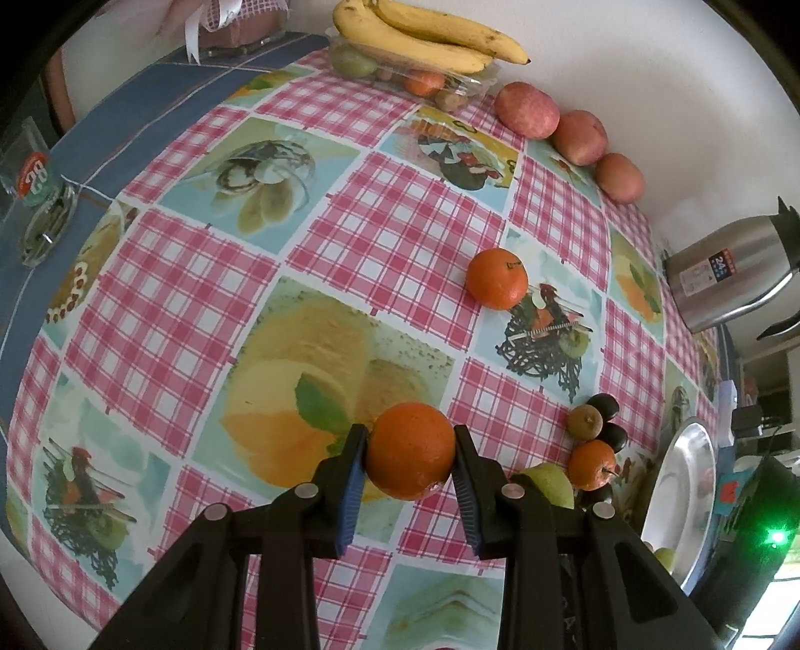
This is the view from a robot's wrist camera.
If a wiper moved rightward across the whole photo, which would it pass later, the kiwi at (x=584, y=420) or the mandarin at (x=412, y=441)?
The kiwi.
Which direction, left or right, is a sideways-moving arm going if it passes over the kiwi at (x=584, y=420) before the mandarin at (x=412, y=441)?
Left.
